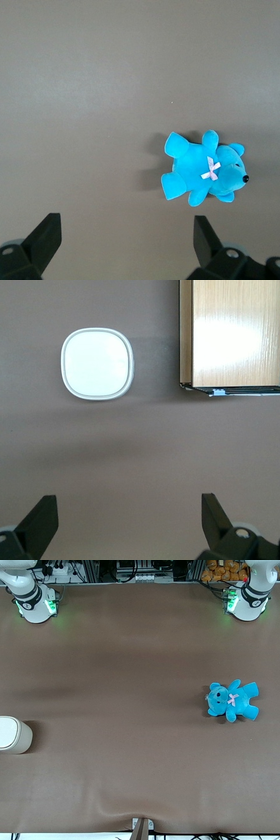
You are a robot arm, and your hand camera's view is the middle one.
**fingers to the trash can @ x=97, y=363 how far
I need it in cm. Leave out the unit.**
32.6

